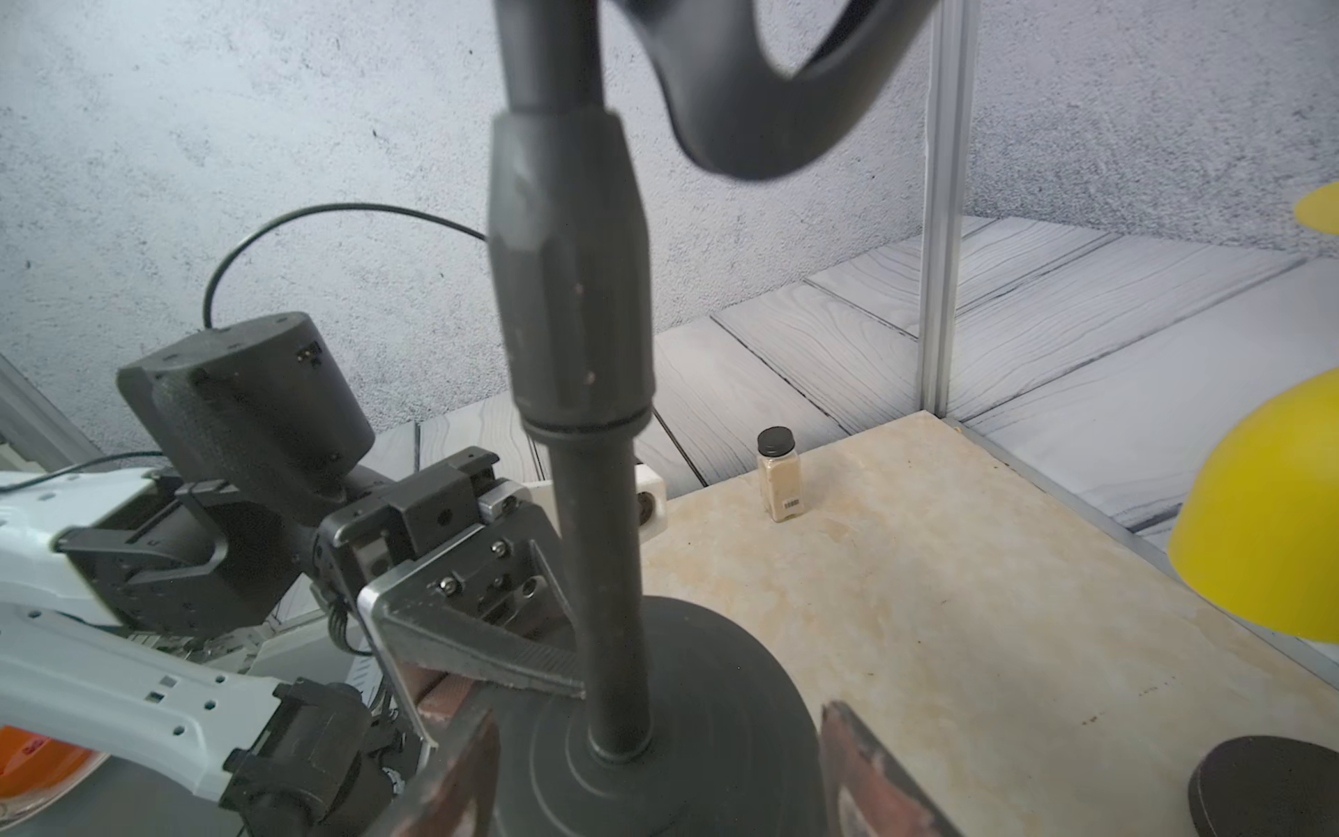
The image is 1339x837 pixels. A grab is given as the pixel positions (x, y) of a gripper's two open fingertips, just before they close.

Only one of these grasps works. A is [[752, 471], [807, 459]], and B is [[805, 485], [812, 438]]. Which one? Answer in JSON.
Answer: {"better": "A", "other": "misses"}

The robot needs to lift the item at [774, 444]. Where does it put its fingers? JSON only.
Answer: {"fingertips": [[750, 462], [805, 455]]}

